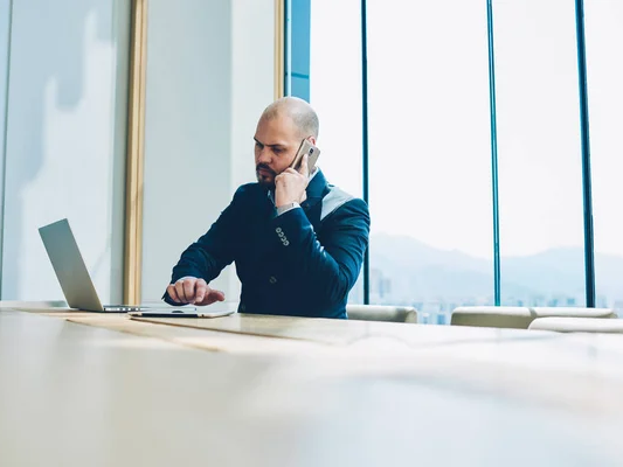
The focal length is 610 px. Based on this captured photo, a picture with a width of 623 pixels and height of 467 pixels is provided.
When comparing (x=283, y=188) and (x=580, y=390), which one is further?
(x=283, y=188)

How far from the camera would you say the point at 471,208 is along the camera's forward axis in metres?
4.68

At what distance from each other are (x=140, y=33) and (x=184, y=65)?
375mm

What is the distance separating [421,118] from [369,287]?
56.3 inches

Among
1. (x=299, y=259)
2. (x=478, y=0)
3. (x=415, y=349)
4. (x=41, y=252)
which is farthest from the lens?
(x=478, y=0)

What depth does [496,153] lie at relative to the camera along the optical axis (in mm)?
4317

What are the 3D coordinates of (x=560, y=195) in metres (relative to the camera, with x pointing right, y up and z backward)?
(1.90, 0.29, -4.73)

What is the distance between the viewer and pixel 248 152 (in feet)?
15.0

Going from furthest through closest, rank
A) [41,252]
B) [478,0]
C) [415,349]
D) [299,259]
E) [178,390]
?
[478,0]
[41,252]
[299,259]
[415,349]
[178,390]

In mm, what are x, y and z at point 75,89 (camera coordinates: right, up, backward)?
(-1525, 932, -3930)

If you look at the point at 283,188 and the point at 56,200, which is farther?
the point at 56,200

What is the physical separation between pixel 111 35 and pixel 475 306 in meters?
3.24

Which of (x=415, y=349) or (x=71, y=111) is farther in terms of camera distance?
(x=71, y=111)

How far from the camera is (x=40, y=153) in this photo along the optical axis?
12.2 feet

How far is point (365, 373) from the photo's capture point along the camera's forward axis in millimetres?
379

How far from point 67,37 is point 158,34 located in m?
0.68

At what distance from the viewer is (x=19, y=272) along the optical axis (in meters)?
3.56

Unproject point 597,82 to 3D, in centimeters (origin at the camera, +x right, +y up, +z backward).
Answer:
(176, 93, -382)

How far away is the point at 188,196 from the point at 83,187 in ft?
2.49

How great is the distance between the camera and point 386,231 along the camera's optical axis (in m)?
4.85

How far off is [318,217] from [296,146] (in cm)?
31

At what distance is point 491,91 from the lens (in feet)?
14.4

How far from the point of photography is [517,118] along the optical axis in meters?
4.75
